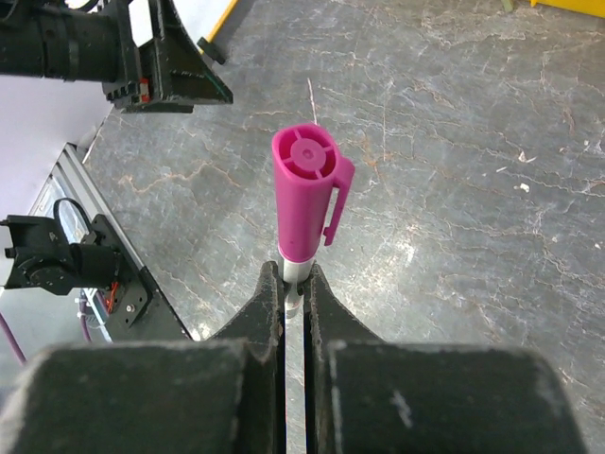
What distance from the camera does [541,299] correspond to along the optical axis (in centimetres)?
27.5

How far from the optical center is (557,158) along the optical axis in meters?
0.284

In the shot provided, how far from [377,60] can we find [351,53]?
34mm

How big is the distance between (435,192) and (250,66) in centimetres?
29.7

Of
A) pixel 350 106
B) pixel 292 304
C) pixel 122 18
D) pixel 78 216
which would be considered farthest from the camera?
pixel 78 216

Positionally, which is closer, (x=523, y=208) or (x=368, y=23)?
(x=523, y=208)

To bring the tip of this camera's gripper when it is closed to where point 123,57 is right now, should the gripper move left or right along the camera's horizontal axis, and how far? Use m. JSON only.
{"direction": "left", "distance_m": 0.150}

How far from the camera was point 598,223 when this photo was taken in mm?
264

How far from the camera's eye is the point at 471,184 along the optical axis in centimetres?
31.4

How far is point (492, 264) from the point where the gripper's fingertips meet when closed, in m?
0.215

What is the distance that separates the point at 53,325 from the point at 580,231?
2.456 ft

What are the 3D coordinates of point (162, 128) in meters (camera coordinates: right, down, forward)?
(-0.210, -0.151, 0.557)

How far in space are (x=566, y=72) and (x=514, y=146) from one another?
6.7 centimetres

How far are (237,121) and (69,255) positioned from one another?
280mm

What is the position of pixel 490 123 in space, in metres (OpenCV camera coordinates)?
(0.162, -0.089, 0.314)

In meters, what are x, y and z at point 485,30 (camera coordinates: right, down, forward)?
(0.165, -0.176, 0.327)

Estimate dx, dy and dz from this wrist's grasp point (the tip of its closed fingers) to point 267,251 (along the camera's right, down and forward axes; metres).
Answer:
(-0.035, 0.008, 0.266)

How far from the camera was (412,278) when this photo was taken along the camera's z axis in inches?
12.91

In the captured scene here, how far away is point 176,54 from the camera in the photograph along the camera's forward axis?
0.329m

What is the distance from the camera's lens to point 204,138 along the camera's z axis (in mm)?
501

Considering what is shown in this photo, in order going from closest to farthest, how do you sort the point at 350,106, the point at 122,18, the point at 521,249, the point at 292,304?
1. the point at 292,304
2. the point at 521,249
3. the point at 122,18
4. the point at 350,106

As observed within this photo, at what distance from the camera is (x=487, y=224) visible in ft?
0.994

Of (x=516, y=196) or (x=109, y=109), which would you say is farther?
(x=109, y=109)

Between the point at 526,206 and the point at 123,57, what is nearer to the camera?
the point at 526,206

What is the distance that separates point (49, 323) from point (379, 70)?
0.668m

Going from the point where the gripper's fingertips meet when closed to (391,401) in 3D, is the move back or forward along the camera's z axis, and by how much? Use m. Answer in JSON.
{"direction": "back", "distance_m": 0.109}

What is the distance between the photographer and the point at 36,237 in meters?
0.448
